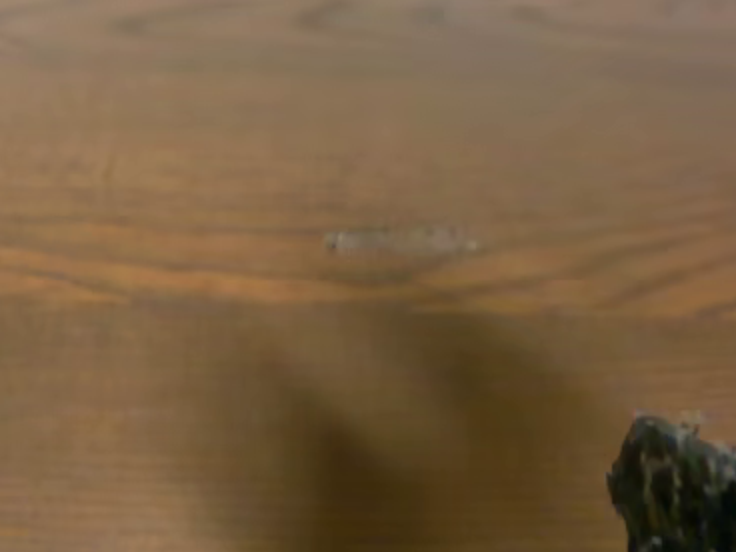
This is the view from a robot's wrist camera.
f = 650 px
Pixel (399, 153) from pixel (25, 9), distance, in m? 0.307 metres
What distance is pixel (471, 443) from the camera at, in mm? 289 millimetres
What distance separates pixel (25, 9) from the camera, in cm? 45.0 centimetres
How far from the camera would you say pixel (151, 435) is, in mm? 271 millimetres
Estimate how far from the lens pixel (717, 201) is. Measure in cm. 39.8 centimetres
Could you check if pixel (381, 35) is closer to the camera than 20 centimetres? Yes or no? no
